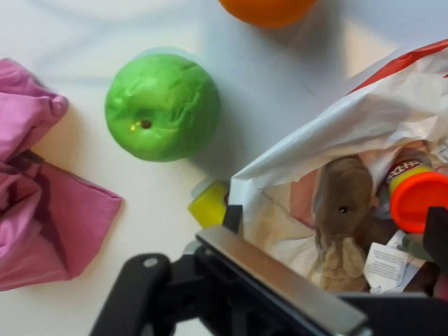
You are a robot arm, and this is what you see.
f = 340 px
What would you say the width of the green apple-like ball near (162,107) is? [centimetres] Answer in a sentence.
I'd say 7.9 cm.
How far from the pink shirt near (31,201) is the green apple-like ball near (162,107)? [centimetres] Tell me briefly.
Straight line: 18.3 cm.
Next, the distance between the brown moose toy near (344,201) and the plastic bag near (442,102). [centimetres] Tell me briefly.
Looks like 10.1 cm.
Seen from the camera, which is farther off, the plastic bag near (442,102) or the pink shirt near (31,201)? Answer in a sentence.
The farther one is the pink shirt.
